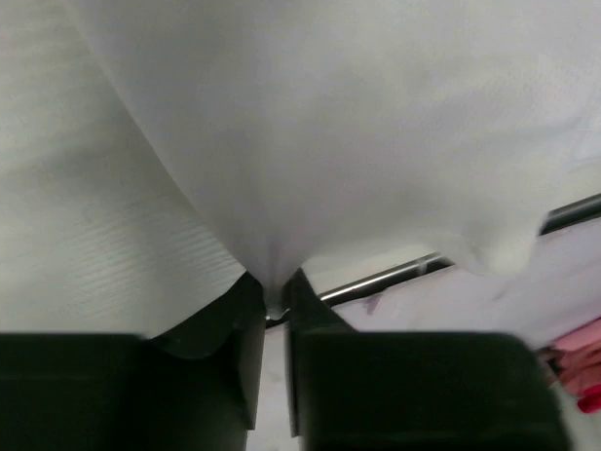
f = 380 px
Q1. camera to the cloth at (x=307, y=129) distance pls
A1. 10.1 centimeters

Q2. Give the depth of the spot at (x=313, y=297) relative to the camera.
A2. 10.6 centimeters

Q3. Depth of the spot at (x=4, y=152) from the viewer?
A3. 8.3 centimeters

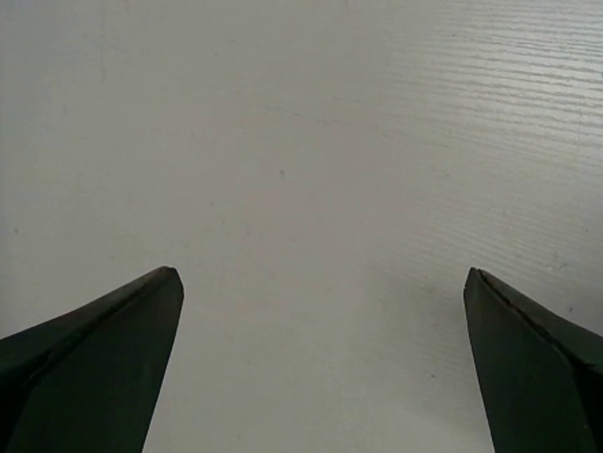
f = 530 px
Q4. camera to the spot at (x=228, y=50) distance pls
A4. 38.3 centimeters

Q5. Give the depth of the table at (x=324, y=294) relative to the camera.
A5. 35.4 centimeters

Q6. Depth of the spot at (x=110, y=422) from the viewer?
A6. 10.9 centimeters

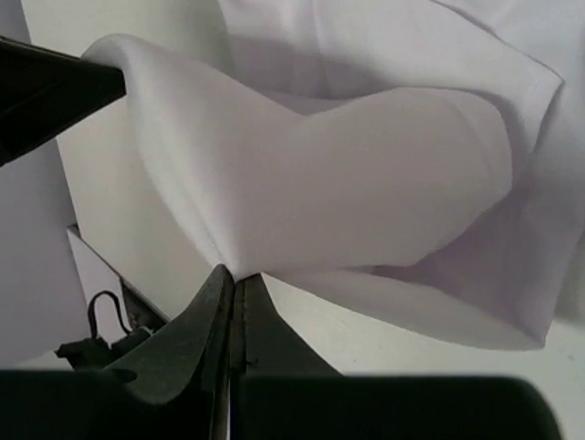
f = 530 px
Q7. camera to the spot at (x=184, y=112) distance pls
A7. 20.1 centimeters

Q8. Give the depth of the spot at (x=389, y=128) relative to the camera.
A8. 23.5 centimeters

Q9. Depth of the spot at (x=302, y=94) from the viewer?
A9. 32.9 centimeters

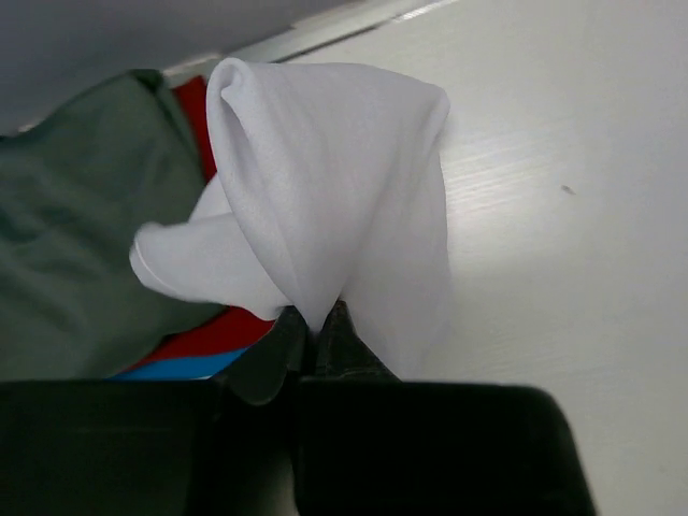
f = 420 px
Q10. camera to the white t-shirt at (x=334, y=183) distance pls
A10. 14.3 centimeters

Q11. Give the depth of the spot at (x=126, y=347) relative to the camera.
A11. 31.5 centimeters

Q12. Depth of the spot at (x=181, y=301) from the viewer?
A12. 30.5 centimeters

